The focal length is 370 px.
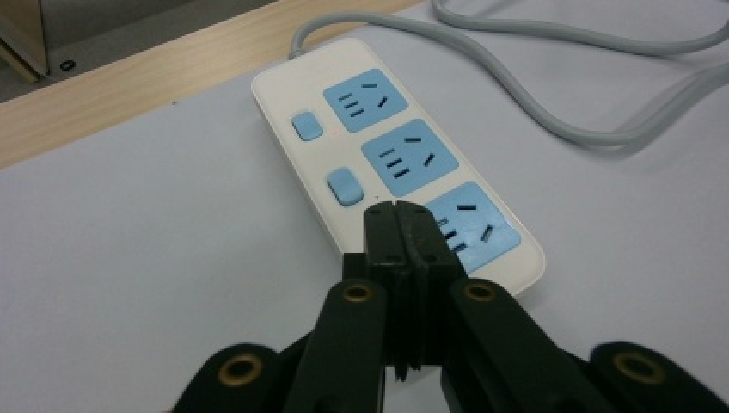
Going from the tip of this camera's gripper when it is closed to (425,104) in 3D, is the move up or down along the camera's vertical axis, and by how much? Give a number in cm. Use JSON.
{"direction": "up", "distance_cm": 7.0}

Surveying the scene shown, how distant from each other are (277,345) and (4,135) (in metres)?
0.269

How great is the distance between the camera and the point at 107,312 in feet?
0.573

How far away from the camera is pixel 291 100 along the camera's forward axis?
0.195 meters

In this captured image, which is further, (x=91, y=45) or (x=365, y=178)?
(x=91, y=45)

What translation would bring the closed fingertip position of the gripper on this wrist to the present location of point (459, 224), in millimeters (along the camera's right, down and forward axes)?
(29, 0, 39)

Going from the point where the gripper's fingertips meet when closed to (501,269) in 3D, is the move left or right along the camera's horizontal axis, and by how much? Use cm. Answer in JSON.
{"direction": "right", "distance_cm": 4.3}

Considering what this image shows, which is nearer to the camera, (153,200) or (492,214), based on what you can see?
(492,214)

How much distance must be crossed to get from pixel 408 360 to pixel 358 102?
140 millimetres

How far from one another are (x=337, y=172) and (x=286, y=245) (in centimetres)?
4.7

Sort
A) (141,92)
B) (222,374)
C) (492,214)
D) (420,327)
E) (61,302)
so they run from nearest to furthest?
(222,374) < (420,327) < (492,214) < (61,302) < (141,92)

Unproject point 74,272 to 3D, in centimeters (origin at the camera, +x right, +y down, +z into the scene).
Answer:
(-14.6, 3.3, 18.6)

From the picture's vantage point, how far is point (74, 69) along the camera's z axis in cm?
126.5

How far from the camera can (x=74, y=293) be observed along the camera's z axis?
180 millimetres

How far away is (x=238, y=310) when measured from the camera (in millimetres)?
172

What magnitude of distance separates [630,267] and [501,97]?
11.7 cm

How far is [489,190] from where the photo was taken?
6.33 inches

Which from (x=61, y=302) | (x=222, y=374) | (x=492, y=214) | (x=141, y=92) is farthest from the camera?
(x=141, y=92)

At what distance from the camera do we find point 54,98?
0.284m

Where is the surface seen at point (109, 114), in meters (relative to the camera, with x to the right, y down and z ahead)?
(-0.187, -0.068, 0.271)

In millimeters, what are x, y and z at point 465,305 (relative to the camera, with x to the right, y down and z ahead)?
(18, 18, 68)

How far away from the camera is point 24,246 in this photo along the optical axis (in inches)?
7.68

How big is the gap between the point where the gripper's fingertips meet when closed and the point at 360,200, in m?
0.051

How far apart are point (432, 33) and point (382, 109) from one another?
0.334 ft

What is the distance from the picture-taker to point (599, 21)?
26.1cm

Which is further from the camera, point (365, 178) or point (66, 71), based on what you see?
point (66, 71)

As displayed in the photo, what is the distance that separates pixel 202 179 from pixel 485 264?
15.7 cm
